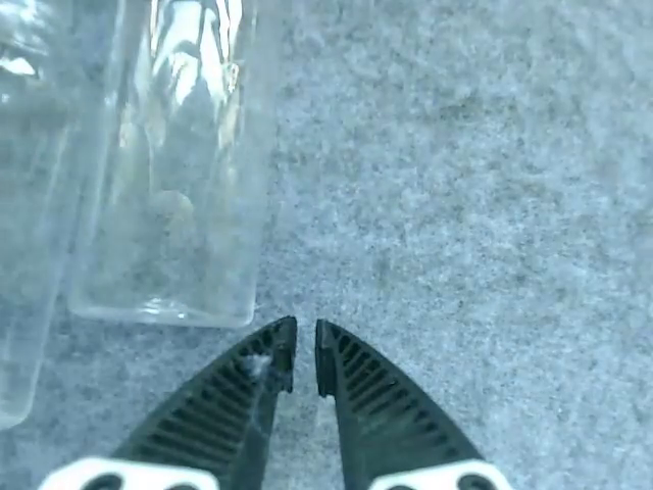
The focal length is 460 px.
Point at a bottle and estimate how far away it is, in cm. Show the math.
Pixel: (168, 242)
Endpoints: (100, 149), (265, 169)
Span in pixels = sqrt((265 - 100)^2 + (169 - 149)^2) = 166 px
True span ≈ 4.8 cm
Distance = focal length * true span / span in pixels = 460 * 4.8 / 166 = 13.3 cm
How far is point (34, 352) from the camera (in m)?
0.126
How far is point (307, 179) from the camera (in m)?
0.138
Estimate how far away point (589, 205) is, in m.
0.145
